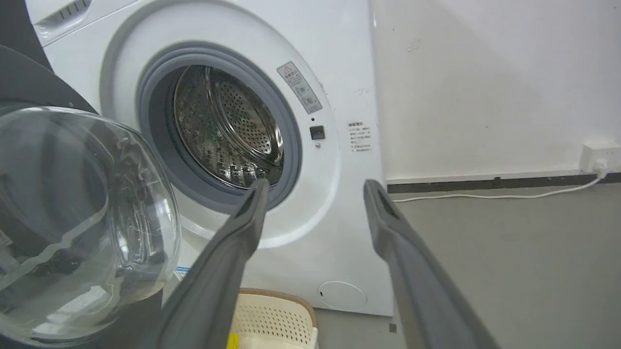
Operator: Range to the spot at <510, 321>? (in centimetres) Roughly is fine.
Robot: ~49 centimetres
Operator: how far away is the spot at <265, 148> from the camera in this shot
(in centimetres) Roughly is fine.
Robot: ~82 centimetres
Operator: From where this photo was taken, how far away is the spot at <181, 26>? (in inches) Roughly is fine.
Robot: ~14 inches
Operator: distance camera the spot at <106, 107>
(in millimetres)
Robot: ~460 millimetres
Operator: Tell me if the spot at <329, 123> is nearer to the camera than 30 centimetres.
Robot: no
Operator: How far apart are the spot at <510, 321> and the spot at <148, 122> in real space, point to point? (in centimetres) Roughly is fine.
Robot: ~86 centimetres
